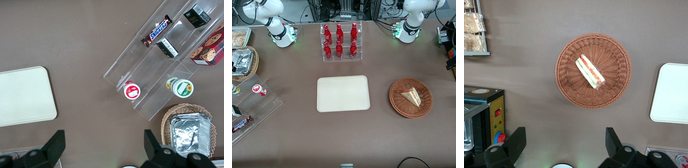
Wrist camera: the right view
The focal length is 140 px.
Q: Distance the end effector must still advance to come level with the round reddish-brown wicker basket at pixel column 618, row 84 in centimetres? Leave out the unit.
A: 39.8
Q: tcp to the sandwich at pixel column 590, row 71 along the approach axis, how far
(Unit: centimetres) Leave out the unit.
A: 33.6
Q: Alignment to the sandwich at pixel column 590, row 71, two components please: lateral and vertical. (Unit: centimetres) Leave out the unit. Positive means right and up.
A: +6.1, +4.9
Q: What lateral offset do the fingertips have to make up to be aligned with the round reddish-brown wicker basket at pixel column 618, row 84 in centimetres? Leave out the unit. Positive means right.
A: +18.4
